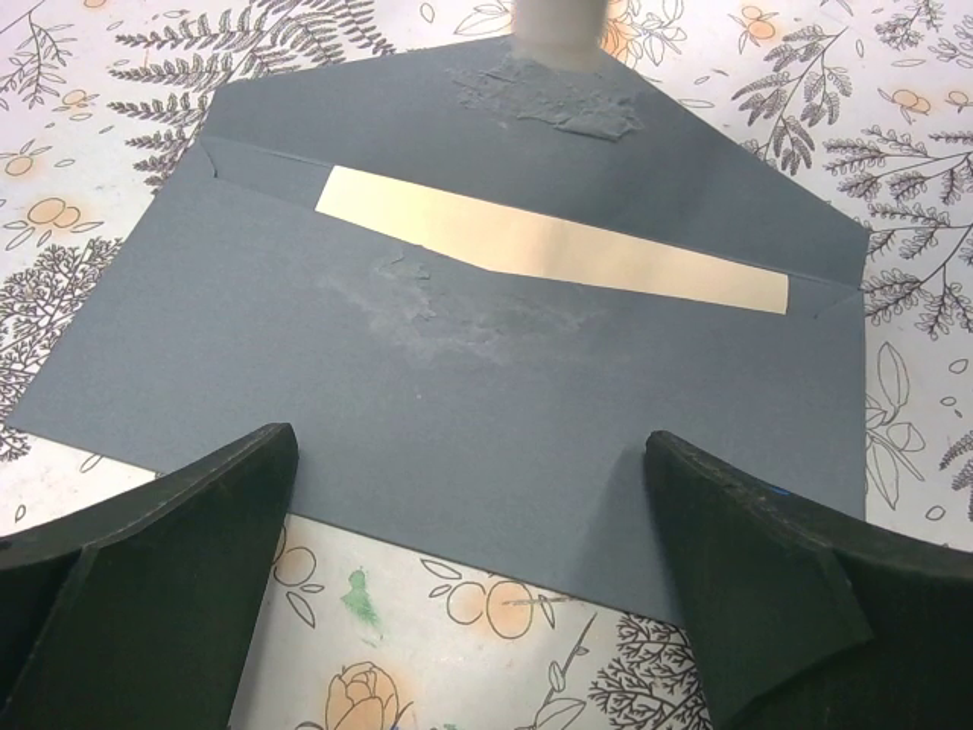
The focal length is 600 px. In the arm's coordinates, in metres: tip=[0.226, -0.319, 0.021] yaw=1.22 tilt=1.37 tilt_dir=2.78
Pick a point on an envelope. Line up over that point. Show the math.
Envelope: at (475, 391)
Where the gripper would land: (468, 450)
Gap right in the picture ~ 0.002 m
Gap up in the picture ~ 0.017 m
Picture right, in the arm's axes = (cos(yaw), sin(yaw)) = (cos(1.22), sin(1.22)) = (0.344, 0.939)
Picture up, in the arm's axes = (-sin(yaw), cos(yaw)) = (-0.939, 0.344)
Move = gap right * picture right + gap up * picture up = 0.002 * (0.344, 0.939) + 0.017 * (-0.939, 0.344) = (-0.015, 0.008) m
New position = tip + move = (0.226, -0.319) + (-0.015, 0.008) = (0.211, -0.311) m
Length of the move = sqrt((-0.015)**2 + 0.008**2) = 0.017 m
Lined up to begin with (within 0.02 m)? 0.017 < 0.02, so yes
